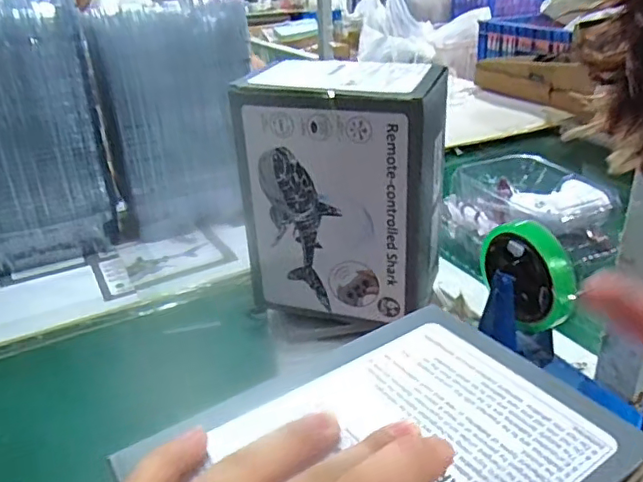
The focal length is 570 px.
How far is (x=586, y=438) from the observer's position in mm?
186

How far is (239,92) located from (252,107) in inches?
0.59

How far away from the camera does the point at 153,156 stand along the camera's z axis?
2.558 feet

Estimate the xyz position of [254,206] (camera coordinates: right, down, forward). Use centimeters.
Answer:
(-5.5, -2.9, 47.5)

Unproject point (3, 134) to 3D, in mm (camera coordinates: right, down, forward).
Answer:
(-376, -126, 690)

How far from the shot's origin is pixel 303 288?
494mm

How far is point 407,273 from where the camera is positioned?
45.4cm

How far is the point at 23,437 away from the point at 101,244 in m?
0.35

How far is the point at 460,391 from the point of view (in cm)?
21.0

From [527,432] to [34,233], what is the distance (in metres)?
0.72

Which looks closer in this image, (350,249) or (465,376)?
(465,376)

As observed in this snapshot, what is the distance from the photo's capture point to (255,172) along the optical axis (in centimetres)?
45.7

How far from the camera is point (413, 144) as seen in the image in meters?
0.40

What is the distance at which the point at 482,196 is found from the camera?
28.84 inches

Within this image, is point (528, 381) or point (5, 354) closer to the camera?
point (528, 381)

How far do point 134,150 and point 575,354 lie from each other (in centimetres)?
58.7

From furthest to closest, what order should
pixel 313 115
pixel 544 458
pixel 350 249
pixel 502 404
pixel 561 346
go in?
pixel 561 346 → pixel 350 249 → pixel 313 115 → pixel 502 404 → pixel 544 458

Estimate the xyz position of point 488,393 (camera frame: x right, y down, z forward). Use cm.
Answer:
(6.1, 5.6, 20.8)

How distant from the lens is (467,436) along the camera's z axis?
19.2 centimetres

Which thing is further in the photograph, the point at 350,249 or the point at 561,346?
the point at 561,346

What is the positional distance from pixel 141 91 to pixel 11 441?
43.6cm

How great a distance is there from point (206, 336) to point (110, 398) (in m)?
0.11

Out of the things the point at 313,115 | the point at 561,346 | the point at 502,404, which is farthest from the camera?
the point at 561,346
